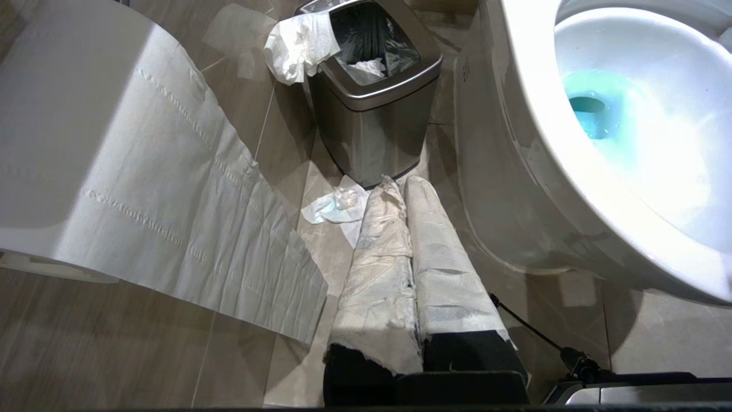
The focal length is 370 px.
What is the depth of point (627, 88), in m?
0.577
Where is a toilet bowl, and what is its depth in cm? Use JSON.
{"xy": [593, 78], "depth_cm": 58.3}
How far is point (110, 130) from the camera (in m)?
0.145
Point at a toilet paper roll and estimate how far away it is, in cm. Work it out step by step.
Pixel: (138, 201)
Edge pixels: (132, 282), (196, 69)
Apparent size = √((196 − 132)² + (282 − 69)²) = 222 px
Real size ≈ 10.4 cm
Distance from the camera = focal length × real size ÷ apparent size = 370 × 10.4 ÷ 222 = 17.3 cm
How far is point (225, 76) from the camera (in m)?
0.421
